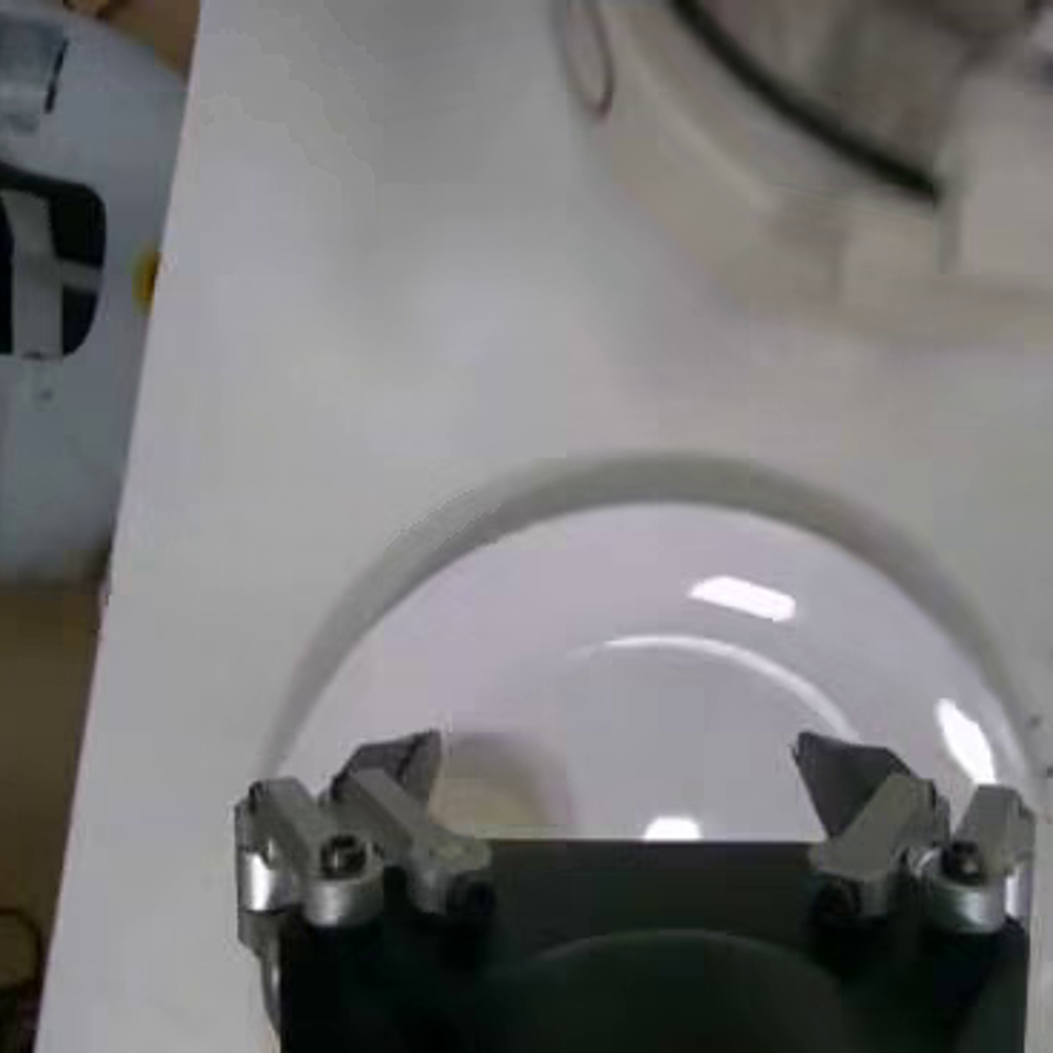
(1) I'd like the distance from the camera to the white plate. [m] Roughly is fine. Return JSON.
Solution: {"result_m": 0.39}
